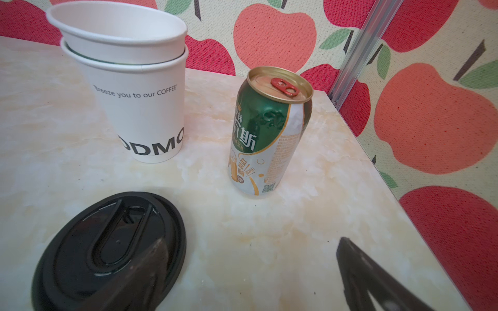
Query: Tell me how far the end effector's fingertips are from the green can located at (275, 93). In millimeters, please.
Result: 96 millimeters
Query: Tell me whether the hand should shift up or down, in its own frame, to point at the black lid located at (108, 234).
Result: down
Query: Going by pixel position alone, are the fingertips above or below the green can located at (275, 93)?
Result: below
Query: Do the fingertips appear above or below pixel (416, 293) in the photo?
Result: above
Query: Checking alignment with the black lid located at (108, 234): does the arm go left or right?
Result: left
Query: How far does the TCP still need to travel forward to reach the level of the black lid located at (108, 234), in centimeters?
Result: 2.4 centimeters
